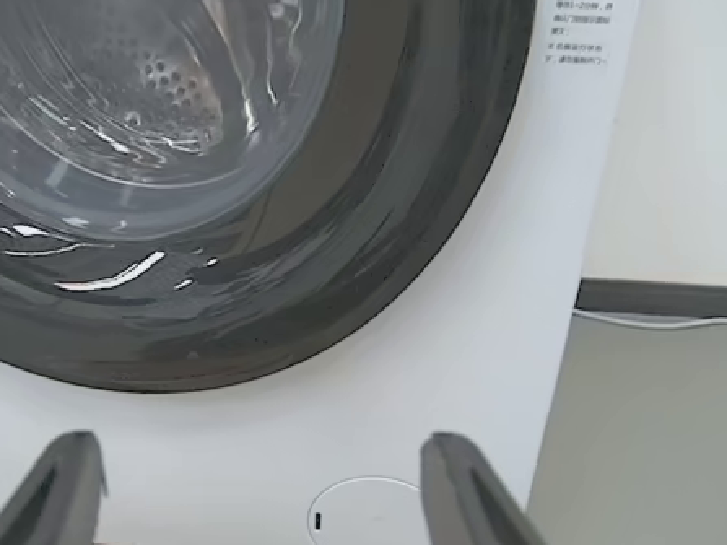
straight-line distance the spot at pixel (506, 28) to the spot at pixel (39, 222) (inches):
12.3
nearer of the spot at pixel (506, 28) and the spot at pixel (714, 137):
spot at pixel (506, 28)
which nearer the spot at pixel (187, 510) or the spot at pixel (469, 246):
spot at pixel (469, 246)
